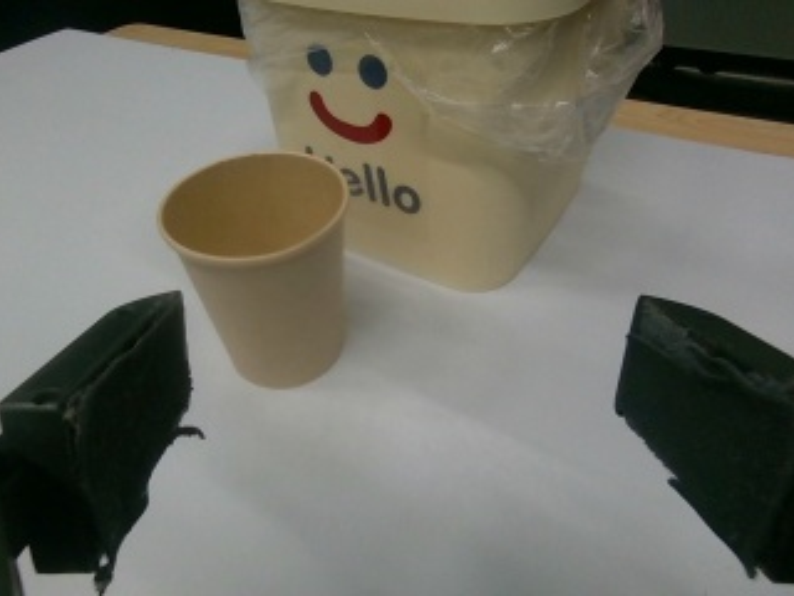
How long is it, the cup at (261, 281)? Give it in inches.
I make the cup at (261, 281) about 3.8 in.
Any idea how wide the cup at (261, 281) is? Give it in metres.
Somewhere near 0.058 m.
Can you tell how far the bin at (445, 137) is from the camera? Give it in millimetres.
That's 220 mm.
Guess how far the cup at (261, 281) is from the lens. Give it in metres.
It's 0.184 m away.
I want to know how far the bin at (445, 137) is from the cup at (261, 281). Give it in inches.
3.8 in or so.
